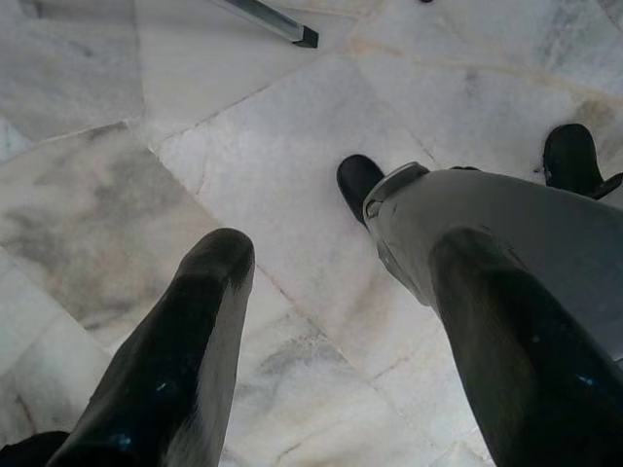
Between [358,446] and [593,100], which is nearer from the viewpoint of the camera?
[593,100]

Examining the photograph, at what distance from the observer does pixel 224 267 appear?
78 millimetres

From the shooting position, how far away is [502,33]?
551 millimetres

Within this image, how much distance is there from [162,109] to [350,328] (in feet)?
1.459

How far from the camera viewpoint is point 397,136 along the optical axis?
0.578m

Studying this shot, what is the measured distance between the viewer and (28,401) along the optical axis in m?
0.664

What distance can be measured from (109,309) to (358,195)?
0.443m

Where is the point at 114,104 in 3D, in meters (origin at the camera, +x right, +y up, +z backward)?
(-0.291, 0.193, -0.573)

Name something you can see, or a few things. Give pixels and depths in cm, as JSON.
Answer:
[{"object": "marble floor", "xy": [117, 195], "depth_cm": 59.8}]

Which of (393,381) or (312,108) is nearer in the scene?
(312,108)

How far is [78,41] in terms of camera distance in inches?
21.93

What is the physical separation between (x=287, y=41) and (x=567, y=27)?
0.403 meters

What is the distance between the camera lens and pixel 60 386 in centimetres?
65.7

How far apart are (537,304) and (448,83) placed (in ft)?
1.881

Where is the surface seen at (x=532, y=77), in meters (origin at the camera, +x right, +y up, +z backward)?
(0.328, 0.230, -0.560)

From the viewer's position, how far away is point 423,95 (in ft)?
1.861

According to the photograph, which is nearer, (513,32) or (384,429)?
(513,32)

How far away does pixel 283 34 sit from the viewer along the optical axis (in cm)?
52.2
